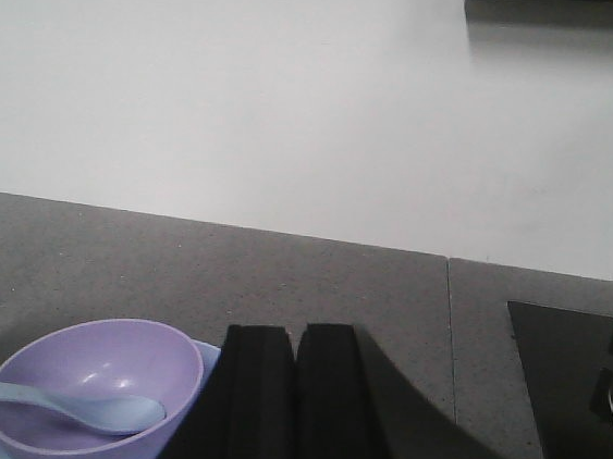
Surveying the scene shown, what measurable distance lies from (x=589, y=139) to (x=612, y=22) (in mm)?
123

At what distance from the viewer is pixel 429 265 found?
667 mm

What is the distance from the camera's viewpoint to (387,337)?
0.520 metres

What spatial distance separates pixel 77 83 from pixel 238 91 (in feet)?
0.752

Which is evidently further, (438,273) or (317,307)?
(438,273)

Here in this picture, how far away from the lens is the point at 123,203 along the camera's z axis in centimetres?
77.9

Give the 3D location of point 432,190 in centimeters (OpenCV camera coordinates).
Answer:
(15.6, -4.8, 67.0)

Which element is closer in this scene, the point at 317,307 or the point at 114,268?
the point at 317,307

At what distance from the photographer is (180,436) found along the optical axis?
0.076 meters

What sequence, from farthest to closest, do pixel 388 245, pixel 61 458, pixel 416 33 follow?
pixel 388 245
pixel 416 33
pixel 61 458

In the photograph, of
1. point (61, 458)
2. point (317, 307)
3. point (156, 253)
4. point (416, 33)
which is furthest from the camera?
point (156, 253)

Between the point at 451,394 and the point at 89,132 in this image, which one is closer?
the point at 451,394

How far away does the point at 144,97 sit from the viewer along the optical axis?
711mm

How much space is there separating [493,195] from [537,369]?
0.784ft

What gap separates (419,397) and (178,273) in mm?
554

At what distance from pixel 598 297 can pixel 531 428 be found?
0.859ft

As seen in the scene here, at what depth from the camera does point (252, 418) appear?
0.081 meters

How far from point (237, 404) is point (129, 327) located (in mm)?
354

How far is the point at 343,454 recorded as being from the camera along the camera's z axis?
0.077m

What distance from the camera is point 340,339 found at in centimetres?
10.6

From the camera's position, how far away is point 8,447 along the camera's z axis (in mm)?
309

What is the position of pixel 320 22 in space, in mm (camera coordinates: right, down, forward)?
(16, -242, 628)

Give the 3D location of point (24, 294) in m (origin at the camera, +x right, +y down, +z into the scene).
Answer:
(-0.290, 0.067, 0.553)
